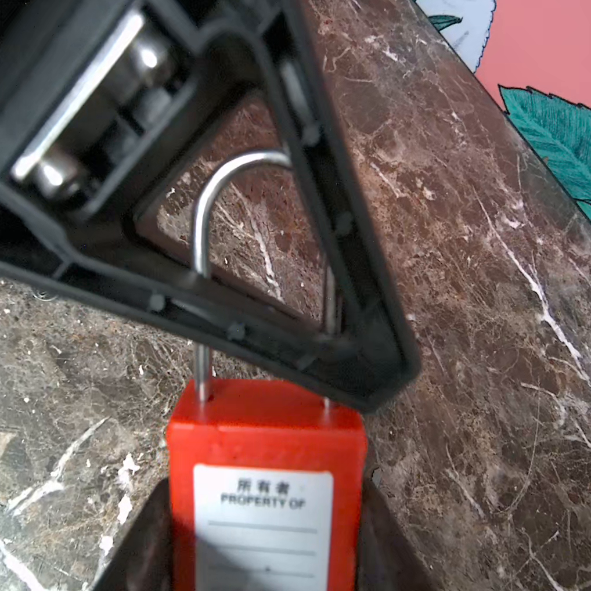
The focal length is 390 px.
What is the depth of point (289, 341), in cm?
7.1
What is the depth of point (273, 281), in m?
0.33
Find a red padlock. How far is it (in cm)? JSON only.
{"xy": [263, 458], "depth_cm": 7.2}
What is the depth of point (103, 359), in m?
0.27
